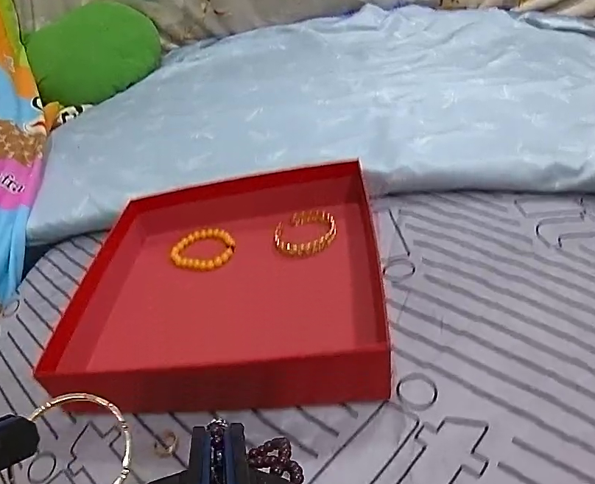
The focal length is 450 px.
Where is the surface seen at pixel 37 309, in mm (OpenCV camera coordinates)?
(-270, 63, 418)

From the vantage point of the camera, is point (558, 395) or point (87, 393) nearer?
point (558, 395)

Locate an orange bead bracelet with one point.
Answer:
(203, 248)

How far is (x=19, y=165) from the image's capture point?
2.059ft

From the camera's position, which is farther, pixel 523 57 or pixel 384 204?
pixel 523 57

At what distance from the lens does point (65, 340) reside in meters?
0.31

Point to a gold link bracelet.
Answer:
(305, 233)

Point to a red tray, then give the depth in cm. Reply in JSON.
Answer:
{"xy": [216, 383], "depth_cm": 25.8}

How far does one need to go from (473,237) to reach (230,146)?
309mm

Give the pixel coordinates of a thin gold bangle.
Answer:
(76, 460)

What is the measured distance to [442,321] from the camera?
1.018 feet

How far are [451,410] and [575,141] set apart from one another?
366 millimetres

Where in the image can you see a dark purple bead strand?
[214, 460]

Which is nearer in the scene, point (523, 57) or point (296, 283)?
point (296, 283)

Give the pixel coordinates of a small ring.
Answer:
(166,443)

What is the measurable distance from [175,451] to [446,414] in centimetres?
17.2

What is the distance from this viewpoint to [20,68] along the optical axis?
0.84 m

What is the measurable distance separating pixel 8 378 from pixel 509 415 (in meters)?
0.40

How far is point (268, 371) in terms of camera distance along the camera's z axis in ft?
0.82

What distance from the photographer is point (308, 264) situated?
39.1 cm

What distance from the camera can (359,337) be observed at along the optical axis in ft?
1.02

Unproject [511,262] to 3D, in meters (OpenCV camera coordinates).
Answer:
(0.176, 0.010, 0.346)

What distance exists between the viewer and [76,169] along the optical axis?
0.60 meters
